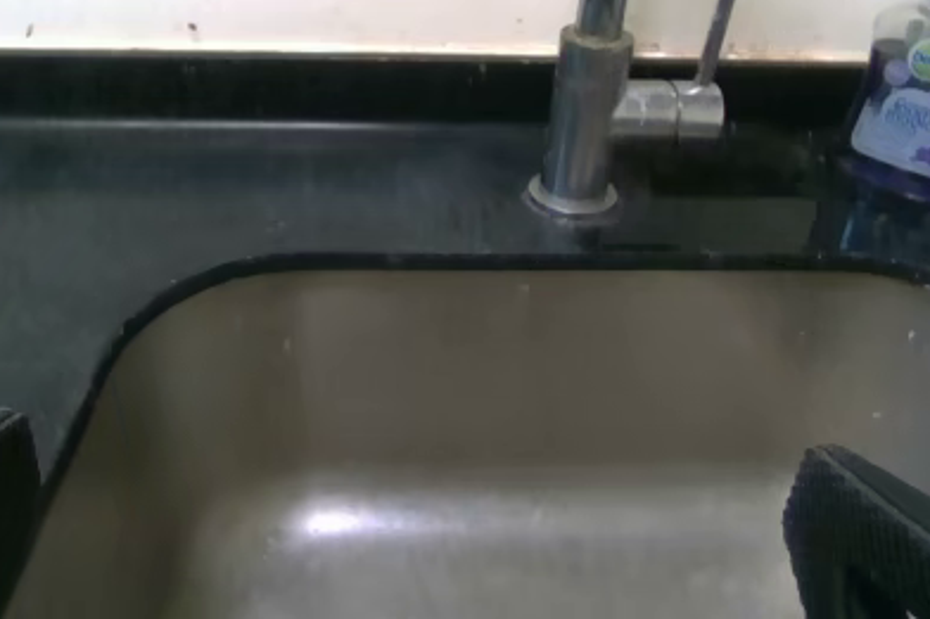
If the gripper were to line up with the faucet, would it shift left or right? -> Right
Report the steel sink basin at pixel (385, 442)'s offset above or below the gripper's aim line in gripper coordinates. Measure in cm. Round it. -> Down 26cm
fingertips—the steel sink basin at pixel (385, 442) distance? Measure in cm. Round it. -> 37cm
